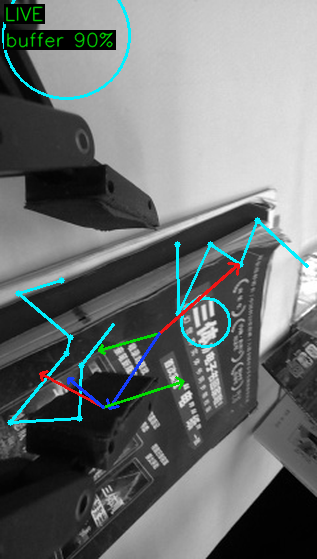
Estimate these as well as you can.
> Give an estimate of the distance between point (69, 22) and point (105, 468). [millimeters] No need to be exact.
About 133 mm
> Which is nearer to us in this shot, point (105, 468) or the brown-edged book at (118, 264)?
Point (105, 468)
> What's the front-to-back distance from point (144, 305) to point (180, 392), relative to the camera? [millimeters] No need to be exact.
About 51 mm
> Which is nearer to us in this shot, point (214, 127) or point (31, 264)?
Point (31, 264)
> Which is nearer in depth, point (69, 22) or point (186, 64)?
Point (69, 22)
